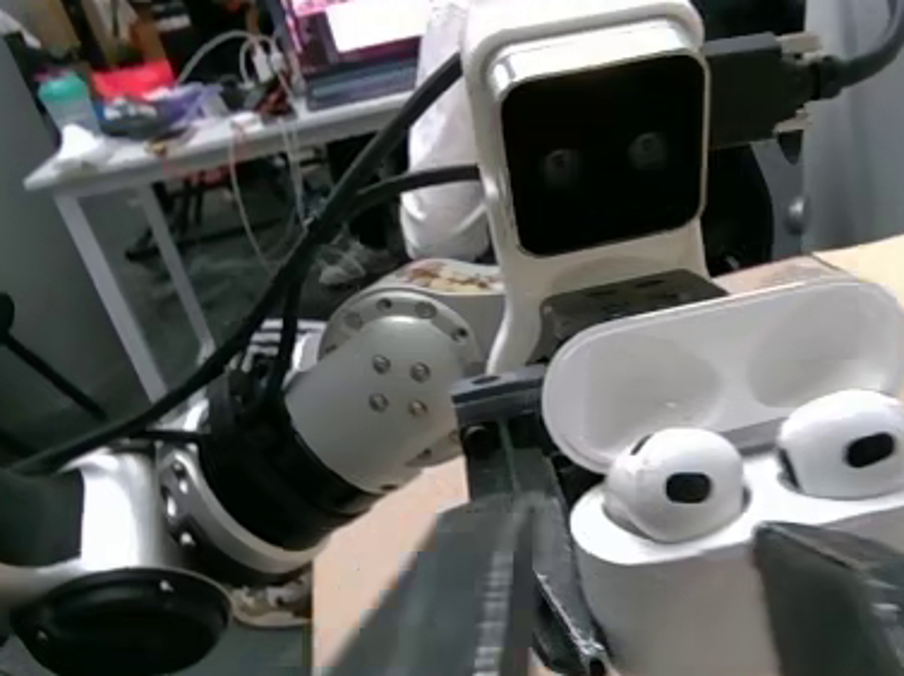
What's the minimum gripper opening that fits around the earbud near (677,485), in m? approximately 0.018 m
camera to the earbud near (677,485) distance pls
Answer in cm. approximately 12.3 cm
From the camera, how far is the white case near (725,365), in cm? approximately 13.3 cm
